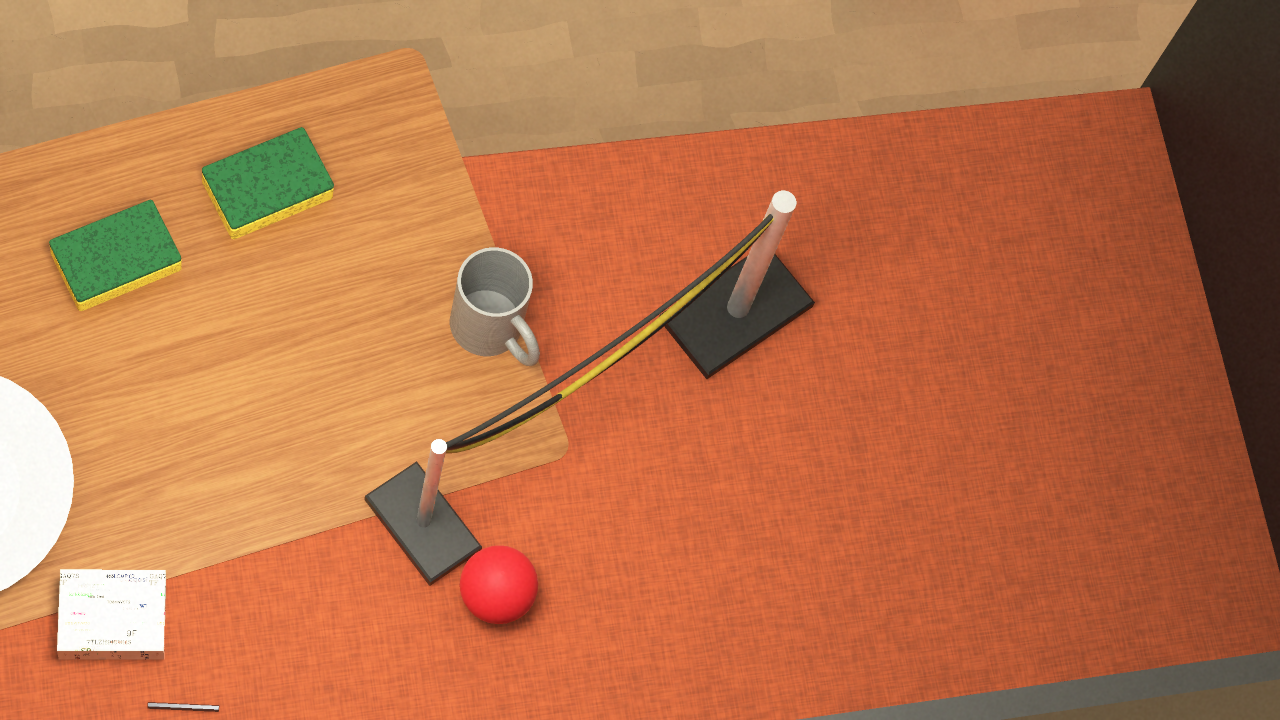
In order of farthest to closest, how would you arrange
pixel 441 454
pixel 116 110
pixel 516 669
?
pixel 116 110
pixel 516 669
pixel 441 454

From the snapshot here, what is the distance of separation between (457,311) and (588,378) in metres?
0.15

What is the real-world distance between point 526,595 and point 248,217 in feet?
1.40

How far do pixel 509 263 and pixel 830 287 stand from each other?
0.31m

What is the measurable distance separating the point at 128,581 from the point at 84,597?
0.04m

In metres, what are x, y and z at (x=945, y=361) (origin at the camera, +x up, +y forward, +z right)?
(-0.001, 2.569, 0.278)

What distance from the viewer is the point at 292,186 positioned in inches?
98.91

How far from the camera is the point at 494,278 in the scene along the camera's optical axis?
250.1cm

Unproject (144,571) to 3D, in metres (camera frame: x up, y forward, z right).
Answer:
(-0.177, 2.363, -0.415)

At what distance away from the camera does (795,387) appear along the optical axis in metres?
2.54

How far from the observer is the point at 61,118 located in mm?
3372

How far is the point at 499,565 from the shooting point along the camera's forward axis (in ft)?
7.77

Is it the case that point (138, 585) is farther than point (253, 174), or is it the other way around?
point (253, 174)

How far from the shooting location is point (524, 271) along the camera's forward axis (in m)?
2.45

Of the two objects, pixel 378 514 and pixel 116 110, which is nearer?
pixel 378 514

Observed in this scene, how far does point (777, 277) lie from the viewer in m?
2.56

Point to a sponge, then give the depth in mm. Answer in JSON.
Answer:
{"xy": [115, 255], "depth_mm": 2466}

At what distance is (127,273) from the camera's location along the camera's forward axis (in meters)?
2.46
